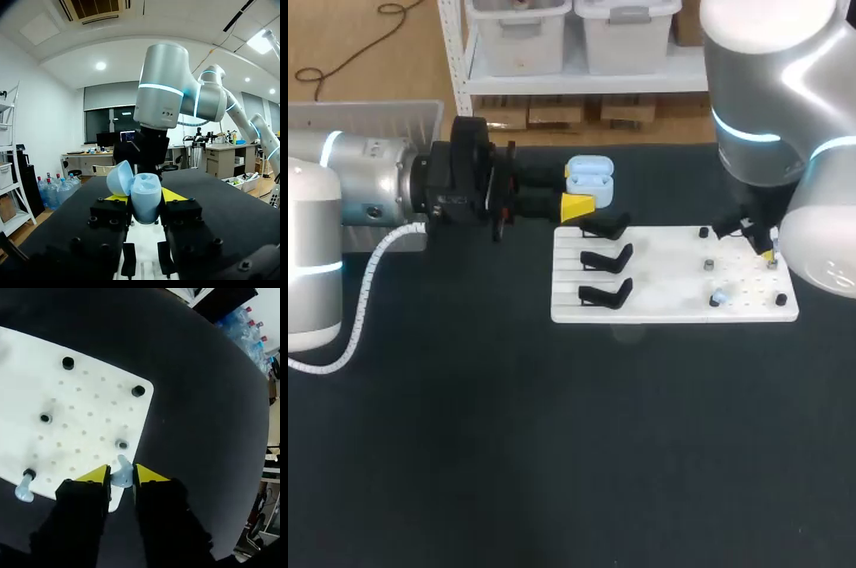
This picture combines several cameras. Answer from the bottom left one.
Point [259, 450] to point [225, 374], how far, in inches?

Approx. 8.4 inches.

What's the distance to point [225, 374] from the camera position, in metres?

Approx. 0.253 metres.

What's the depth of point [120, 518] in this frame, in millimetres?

Approx. 173 millimetres.

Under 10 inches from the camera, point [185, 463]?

Yes.

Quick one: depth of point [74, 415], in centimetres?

Approx. 15.0 centimetres.

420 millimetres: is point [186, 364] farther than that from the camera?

No.

